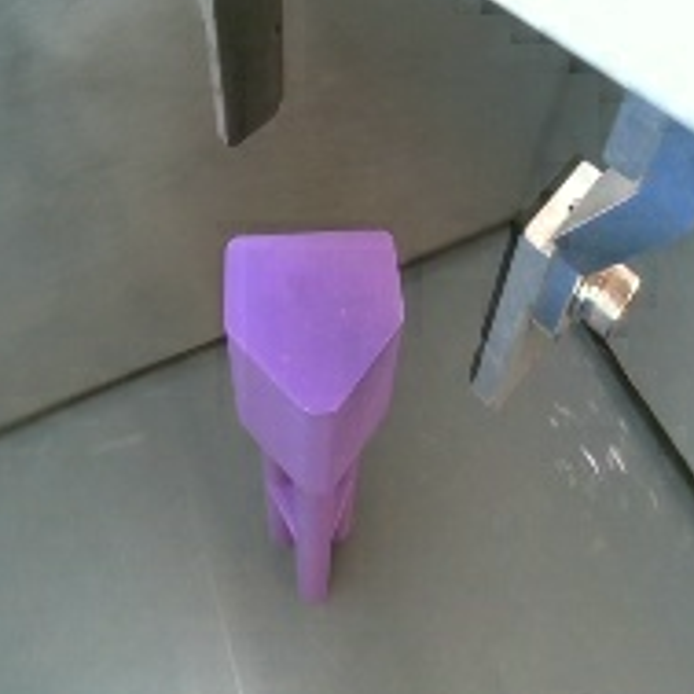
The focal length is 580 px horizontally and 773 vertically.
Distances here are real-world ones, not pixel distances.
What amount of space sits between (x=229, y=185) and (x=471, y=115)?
15.9cm

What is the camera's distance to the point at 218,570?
0.933 ft

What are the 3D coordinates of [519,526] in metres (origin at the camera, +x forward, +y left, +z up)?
(0.305, -0.090, -0.071)

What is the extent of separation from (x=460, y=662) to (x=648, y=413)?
0.530ft

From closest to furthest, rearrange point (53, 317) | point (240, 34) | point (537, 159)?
1. point (240, 34)
2. point (53, 317)
3. point (537, 159)

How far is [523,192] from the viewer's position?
0.398m

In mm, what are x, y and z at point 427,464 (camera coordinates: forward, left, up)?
(317, -44, -48)

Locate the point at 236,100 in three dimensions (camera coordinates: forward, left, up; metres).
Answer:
(0.166, 0.032, 0.054)

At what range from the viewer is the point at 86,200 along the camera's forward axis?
300mm

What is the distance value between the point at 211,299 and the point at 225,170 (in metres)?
0.056

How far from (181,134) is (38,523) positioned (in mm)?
172

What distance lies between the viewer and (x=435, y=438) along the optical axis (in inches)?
12.80

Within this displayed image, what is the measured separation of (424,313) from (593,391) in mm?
105

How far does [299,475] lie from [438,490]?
0.483ft

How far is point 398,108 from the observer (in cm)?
35.1

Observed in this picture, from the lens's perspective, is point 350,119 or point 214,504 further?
point 350,119

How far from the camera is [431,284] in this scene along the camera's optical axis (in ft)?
1.225

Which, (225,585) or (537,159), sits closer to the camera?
(225,585)

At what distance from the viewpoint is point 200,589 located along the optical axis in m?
0.280

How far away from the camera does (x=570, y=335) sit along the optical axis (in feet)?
1.190

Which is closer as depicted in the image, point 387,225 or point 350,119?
point 350,119

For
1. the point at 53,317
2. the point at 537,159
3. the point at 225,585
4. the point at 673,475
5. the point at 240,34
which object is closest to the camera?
the point at 240,34

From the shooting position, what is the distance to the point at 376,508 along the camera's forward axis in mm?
304
